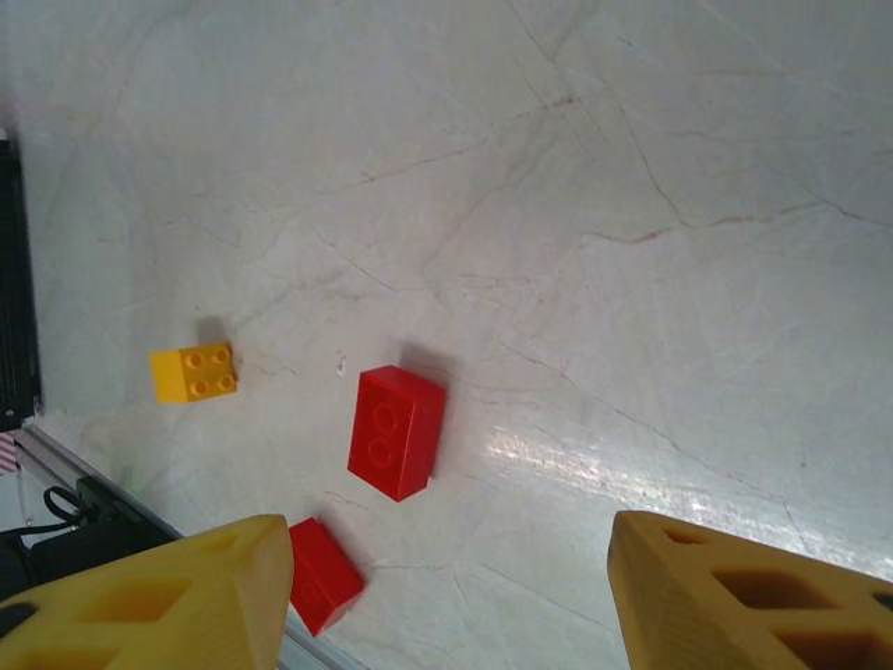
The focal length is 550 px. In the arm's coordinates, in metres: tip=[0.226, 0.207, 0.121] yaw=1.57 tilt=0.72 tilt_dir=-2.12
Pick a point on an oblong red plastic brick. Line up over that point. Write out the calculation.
Oblong red plastic brick: at (398, 418)
Going straight down, the gripper lands at: (650, 411)
Gap right in the image ≈ -0.094 m
Gap up in the image ≈ -0.011 m
Image right, in the arm's axes = (cos(yaw), sin(yaw)) = (cos(1.57), sin(1.57)) = (0.001, 1.000)
Image up, in the arm's axes = (-sin(yaw), cos(yaw)) = (-1.000, 0.001)
Move = gap right · image right + gap up · image up = -0.094 · (0.001, 1.000) + (-0.011) · (-1.000, 0.001) = (0.011, -0.094) m
Target = tip + move = (0.226, 0.207) + (0.011, -0.094) = (0.237, 0.113) m
Length of the move = √(0.011² + (-0.094)²) = 0.095 m
Lined up before moving (within 0.02 m)? 0.095 ≥ 0.02, so no
